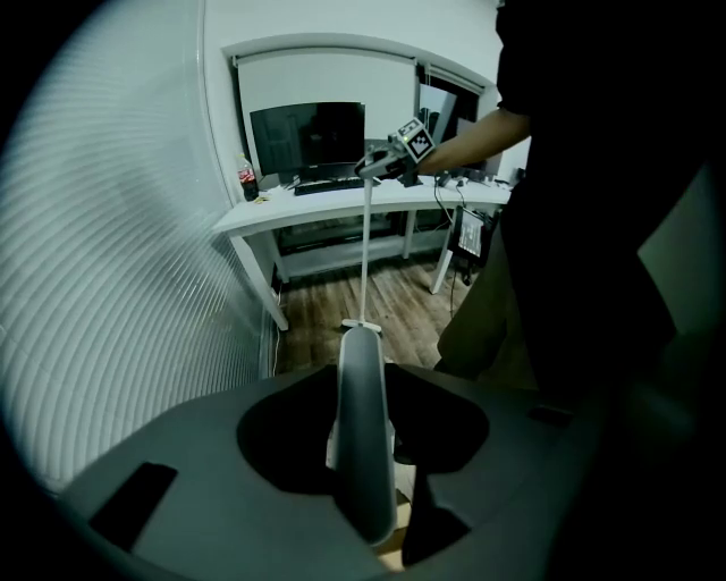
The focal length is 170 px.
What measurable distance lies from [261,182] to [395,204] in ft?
3.210

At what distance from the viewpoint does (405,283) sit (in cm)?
135.1

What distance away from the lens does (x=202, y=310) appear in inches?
18.09

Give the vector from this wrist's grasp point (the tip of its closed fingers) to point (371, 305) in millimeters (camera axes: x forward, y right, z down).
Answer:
(1086, 73, 82)

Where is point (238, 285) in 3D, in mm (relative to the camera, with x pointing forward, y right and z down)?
(770, -622, -6)

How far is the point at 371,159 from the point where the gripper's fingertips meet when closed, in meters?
0.460

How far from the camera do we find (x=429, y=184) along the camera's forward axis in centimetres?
90.3

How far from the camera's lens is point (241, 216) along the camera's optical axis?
1.943ft

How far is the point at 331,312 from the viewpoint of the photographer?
114.9 centimetres

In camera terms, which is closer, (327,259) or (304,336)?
(304,336)

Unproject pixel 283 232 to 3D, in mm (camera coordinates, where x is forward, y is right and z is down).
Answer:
(1822, -887, -630)

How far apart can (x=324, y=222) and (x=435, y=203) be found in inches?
56.18

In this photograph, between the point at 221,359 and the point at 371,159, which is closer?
the point at 371,159

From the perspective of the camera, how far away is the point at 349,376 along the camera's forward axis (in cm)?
9.5

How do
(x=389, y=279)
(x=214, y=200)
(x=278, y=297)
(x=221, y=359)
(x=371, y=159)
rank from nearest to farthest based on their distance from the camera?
1. (x=371, y=159)
2. (x=221, y=359)
3. (x=214, y=200)
4. (x=278, y=297)
5. (x=389, y=279)

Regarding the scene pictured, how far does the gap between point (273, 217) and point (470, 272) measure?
4.903 ft

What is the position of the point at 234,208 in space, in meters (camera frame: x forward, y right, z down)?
(0.701, -0.633, -0.396)

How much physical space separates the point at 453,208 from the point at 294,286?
1233 millimetres

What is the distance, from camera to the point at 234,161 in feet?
2.440

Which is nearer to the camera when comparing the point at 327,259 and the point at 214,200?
the point at 214,200

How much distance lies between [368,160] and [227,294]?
0.759 m

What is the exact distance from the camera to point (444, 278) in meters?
1.384

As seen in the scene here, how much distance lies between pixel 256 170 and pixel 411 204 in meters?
1.042

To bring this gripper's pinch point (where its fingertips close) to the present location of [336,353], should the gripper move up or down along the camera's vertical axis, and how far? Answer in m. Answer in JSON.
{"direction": "down", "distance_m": 0.333}

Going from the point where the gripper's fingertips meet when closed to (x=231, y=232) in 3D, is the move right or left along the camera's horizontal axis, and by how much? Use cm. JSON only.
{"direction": "left", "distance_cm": 52.0}

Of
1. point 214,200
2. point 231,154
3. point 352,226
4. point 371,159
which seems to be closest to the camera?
point 371,159

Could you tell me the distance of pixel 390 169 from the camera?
1.210 ft
